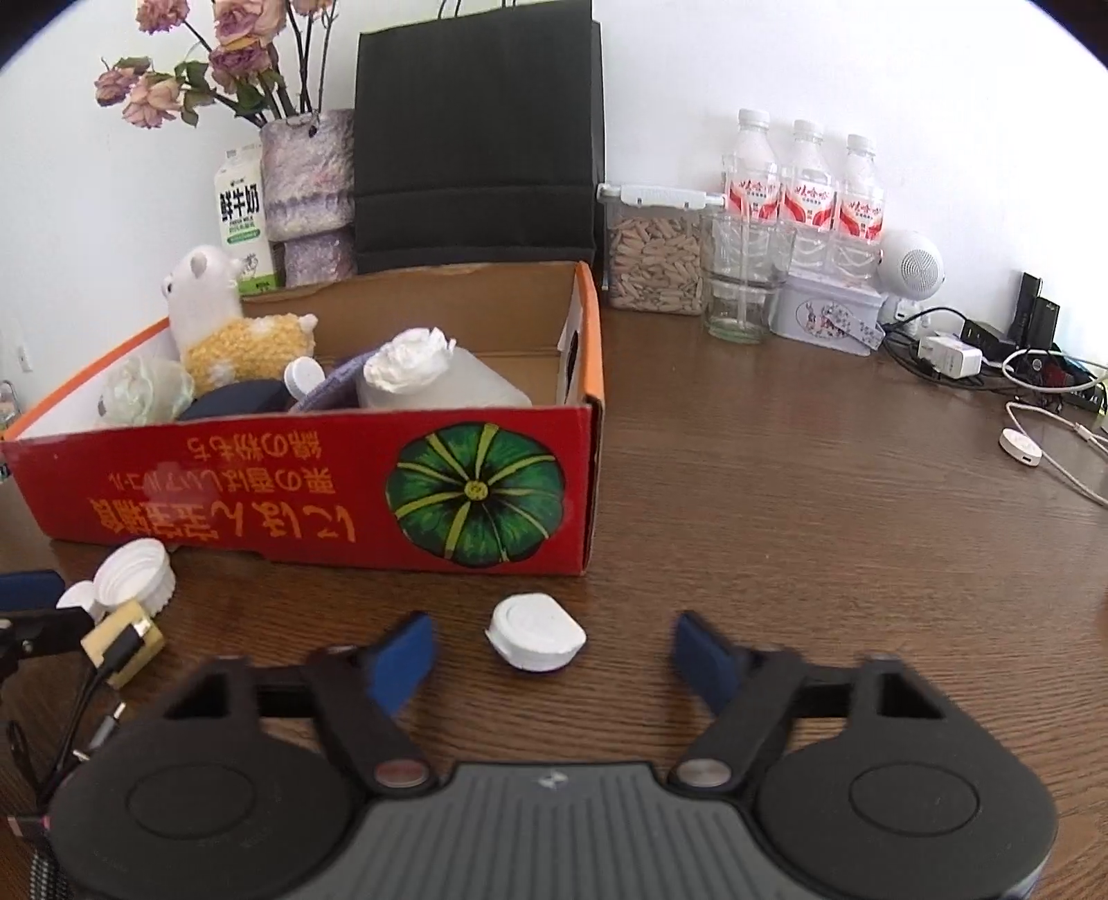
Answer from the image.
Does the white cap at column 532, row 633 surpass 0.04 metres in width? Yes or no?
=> No
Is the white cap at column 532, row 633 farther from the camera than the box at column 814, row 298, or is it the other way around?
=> box
